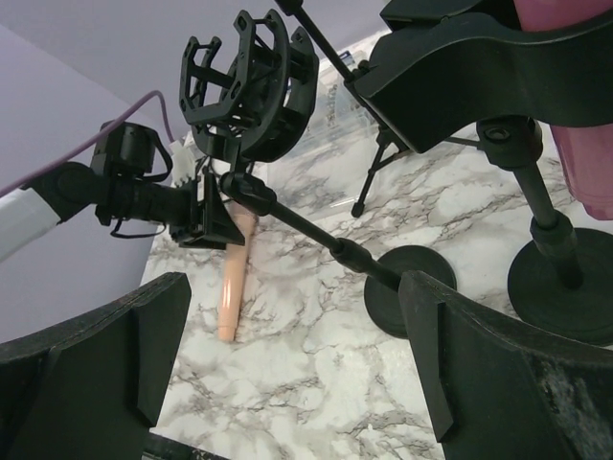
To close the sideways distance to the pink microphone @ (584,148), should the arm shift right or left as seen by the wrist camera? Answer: Right
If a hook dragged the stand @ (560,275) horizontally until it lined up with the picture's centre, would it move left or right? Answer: Left
